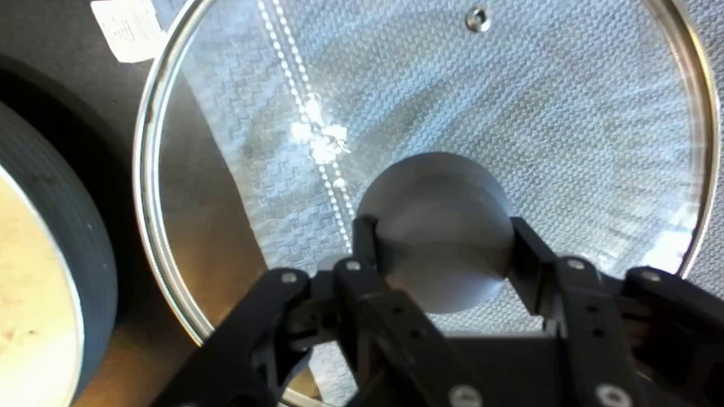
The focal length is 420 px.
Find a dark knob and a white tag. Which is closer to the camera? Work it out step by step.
Dark knob: pixel (447, 192), depth ≈ 14.7 cm
White tag: pixel (128, 30), depth ≈ 23.6 cm
Comparison: 14.7 < 23.6
Answer: dark knob
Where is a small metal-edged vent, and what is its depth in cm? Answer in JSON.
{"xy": [478, 19], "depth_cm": 24.2}
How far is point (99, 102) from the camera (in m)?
0.249
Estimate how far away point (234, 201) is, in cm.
26.8
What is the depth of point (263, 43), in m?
0.239
